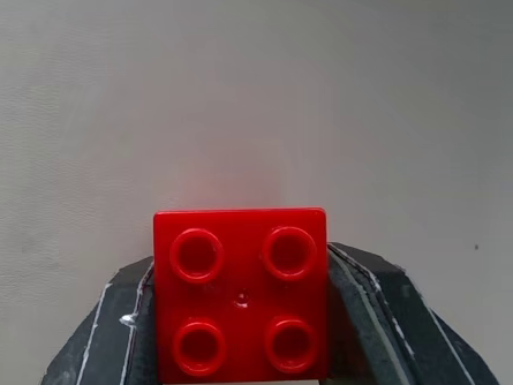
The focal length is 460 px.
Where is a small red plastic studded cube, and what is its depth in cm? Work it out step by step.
Position in the image: (241, 274)
Opposite edges: (239, 210), (244, 380)
Apparent size = sqrt((244 - 239)**2 + (380 - 210)**2) = 170 px
Physical size ~ 3.1 cm
Depth = focal length * physical size / apparent size = 460 * 3.1 / 170 = 8.4 cm
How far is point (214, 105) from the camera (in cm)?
11.0
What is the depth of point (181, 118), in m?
0.109
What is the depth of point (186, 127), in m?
0.109
